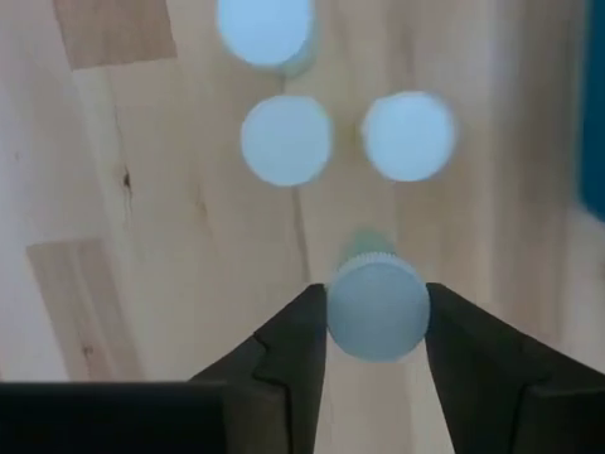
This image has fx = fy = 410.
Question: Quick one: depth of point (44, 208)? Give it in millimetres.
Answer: 200

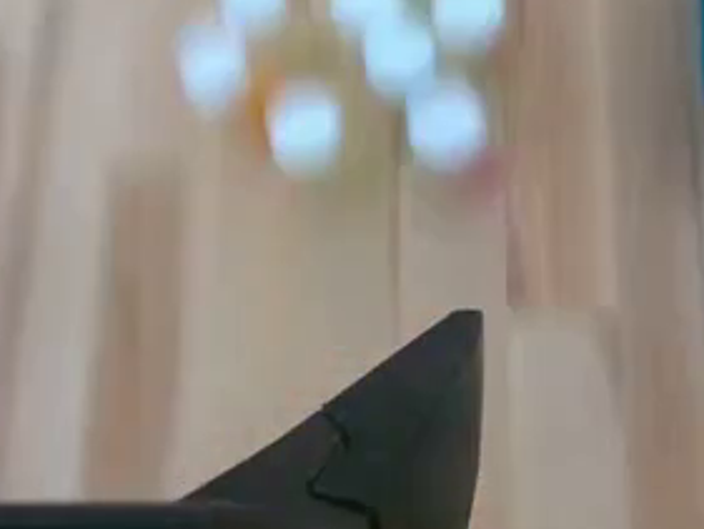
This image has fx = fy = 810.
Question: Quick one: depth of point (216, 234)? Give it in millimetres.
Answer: 365

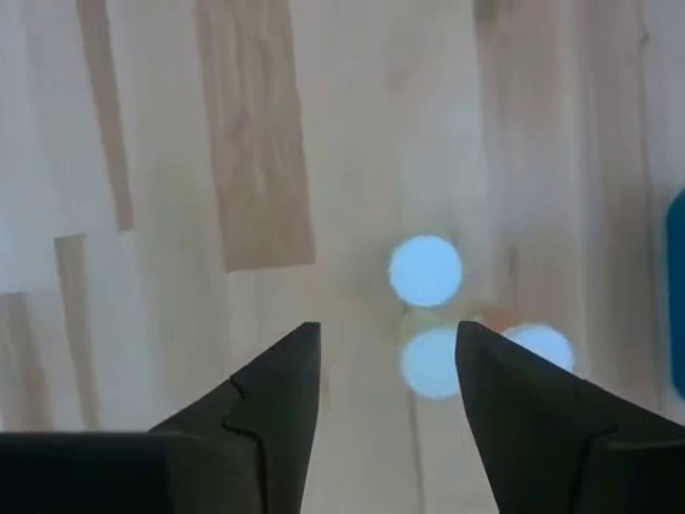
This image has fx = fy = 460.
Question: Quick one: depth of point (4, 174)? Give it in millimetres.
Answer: 239

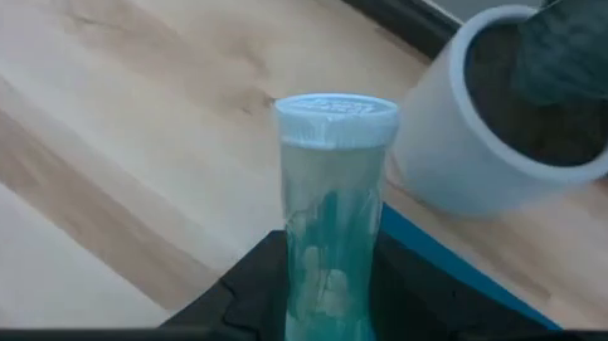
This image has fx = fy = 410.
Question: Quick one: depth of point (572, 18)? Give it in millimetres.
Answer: 145

